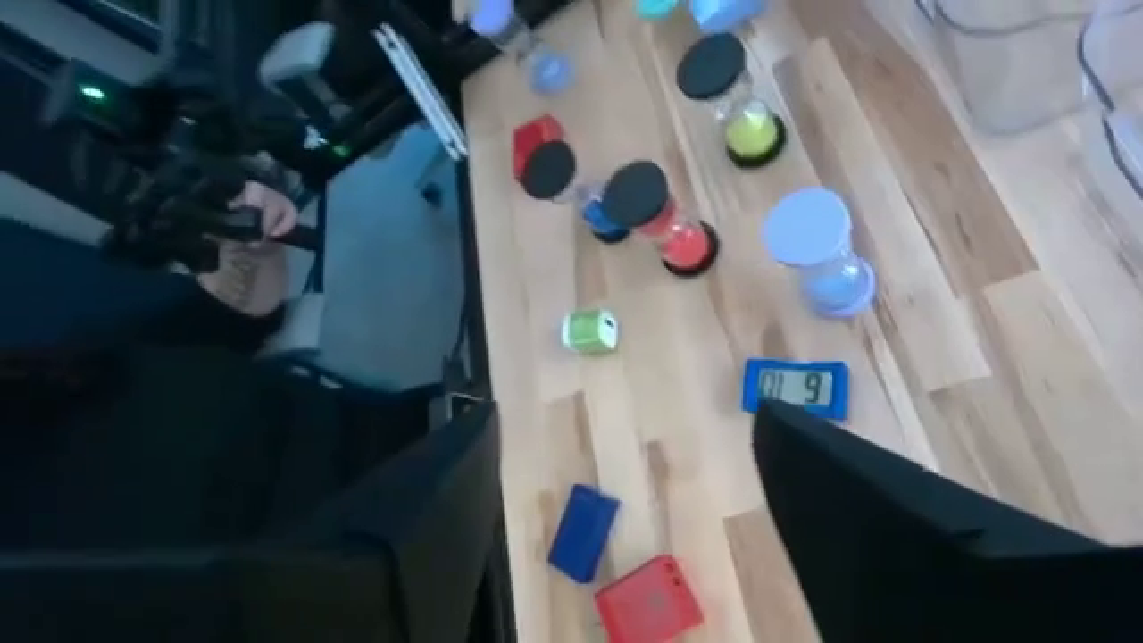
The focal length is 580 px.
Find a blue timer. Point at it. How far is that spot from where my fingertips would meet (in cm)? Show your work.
Where the fingertips would meet: at (639, 419), depth ≈ 10.9 cm
Blue timer: at (808, 384), depth ≈ 36.3 cm
Forward = object depth − fingertip depth = 36.3 − 10.9 = 25.4 cm
Right of the fingertips ≈ 13.1 cm
Down from the fingertips ≈ 2.2 cm
Total distance = √(forward² + right² + down²) = √(25.4² + 13.1² + 2.2²) = 28.7 cm
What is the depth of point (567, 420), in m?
0.472
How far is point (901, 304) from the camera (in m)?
0.358
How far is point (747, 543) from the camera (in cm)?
36.8
